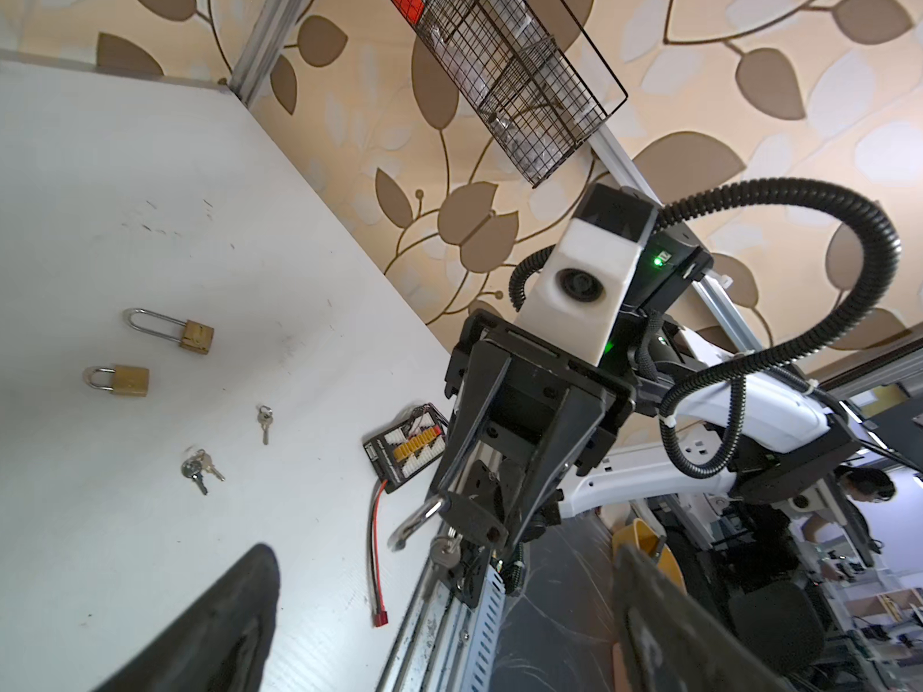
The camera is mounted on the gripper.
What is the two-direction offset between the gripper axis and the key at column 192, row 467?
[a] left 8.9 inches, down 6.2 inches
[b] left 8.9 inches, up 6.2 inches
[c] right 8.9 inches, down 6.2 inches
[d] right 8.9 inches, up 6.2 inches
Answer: [a]
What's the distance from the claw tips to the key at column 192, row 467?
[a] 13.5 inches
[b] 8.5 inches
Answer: [a]
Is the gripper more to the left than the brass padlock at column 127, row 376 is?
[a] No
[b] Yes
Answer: [a]
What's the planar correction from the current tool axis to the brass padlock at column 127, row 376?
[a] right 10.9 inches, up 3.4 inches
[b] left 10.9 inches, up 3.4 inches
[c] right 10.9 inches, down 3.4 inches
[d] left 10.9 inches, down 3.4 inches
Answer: [d]
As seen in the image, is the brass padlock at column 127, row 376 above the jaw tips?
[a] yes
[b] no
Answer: [a]
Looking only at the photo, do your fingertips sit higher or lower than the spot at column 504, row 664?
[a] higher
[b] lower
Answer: [a]
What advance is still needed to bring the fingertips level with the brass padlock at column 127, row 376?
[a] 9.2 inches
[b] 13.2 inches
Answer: [a]
